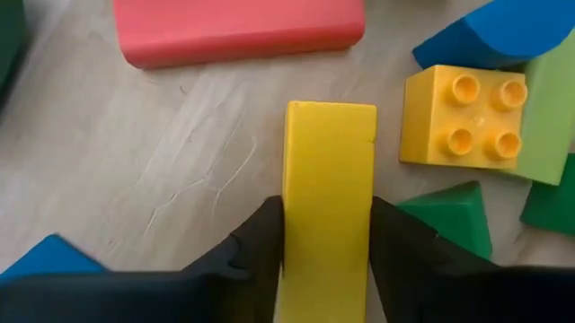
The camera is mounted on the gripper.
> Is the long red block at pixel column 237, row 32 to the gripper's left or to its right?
Left.
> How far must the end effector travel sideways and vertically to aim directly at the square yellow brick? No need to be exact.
5 centimeters right, 4 centimeters up.
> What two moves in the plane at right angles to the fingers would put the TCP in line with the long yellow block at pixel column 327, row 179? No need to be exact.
0 centimeters right, 2 centimeters up.
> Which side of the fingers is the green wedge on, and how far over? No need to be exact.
4 centimeters right.
